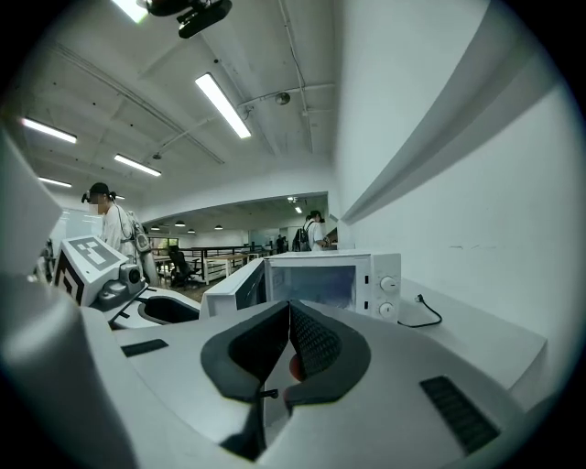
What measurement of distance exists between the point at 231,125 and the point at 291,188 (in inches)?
66.98

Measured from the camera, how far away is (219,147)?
9.045 feet

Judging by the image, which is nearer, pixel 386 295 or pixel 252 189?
pixel 386 295

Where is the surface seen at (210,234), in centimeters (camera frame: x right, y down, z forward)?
(-298.6, 11.6, 463.9)

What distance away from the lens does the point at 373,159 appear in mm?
864

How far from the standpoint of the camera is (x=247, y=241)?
4552mm

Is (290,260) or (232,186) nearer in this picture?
(290,260)

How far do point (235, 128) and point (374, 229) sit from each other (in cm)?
235.9

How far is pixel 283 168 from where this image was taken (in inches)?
119.35

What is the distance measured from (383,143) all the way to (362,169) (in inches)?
18.38

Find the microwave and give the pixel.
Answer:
[325,280]

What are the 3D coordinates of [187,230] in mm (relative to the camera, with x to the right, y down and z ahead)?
(-3941, -53, 4503)

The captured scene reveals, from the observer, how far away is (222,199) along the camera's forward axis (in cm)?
330.3

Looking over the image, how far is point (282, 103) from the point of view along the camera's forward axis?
1392mm

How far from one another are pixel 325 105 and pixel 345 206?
1602mm

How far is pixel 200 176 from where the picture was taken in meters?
3.49

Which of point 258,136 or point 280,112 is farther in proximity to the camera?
point 258,136

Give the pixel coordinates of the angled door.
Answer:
[233, 288]

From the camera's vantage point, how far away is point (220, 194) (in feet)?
10.91
